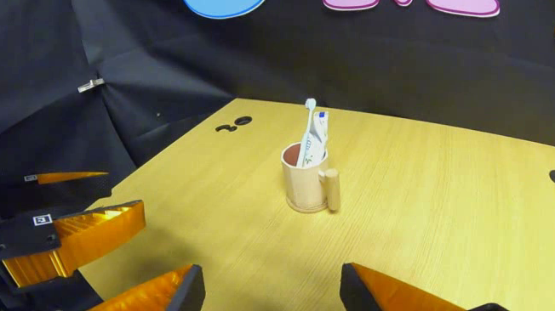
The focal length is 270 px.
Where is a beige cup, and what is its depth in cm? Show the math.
Location: (313, 180)
Edges: (285, 178), (337, 175)
Apparent span = √((337 − 285)² + (178 − 175)²) = 52 px
True span ≈ 8.6 cm
Depth = focal length × true span / apparent span = 270 × 8.6 / 52 = 44.7 cm
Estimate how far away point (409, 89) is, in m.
0.589
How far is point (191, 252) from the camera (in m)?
0.434
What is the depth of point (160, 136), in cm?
104.0
